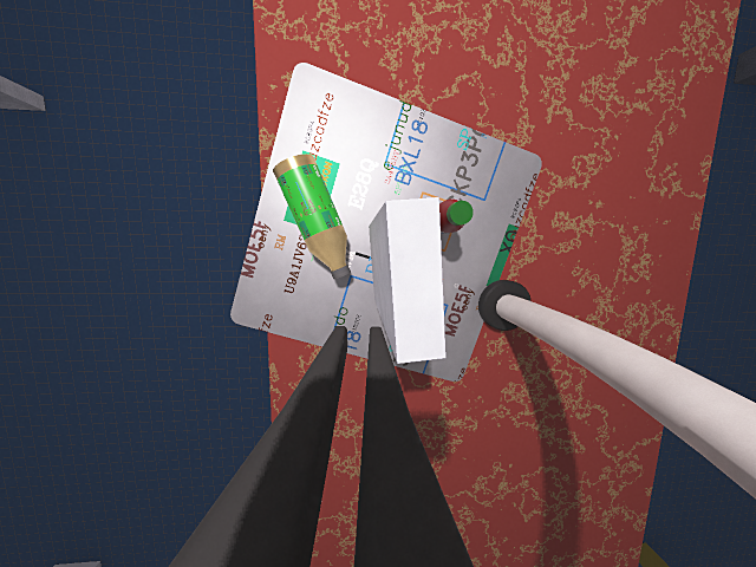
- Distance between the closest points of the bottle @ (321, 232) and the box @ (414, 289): 1.4 inches
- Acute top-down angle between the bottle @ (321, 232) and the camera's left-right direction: 68 degrees
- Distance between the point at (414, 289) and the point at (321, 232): 8.7 inches
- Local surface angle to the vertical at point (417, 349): 90 degrees
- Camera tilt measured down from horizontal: 81 degrees
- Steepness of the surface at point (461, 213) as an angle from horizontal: 0 degrees
